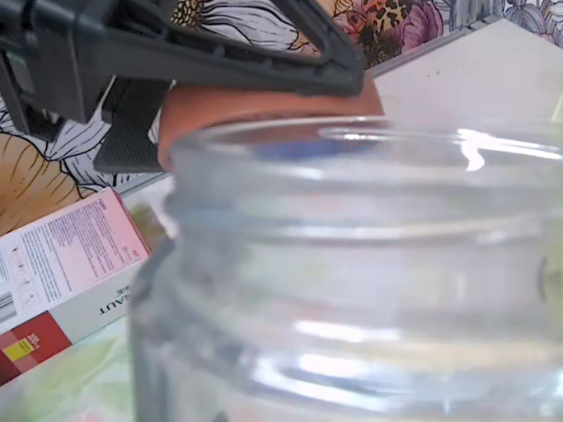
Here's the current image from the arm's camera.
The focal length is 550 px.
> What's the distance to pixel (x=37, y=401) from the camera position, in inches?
18.4
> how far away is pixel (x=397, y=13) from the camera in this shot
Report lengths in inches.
28.7
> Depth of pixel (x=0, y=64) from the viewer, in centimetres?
18.4
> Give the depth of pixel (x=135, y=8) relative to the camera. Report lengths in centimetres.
16.5
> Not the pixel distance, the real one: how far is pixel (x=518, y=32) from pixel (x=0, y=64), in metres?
0.694
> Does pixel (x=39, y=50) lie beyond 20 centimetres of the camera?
No
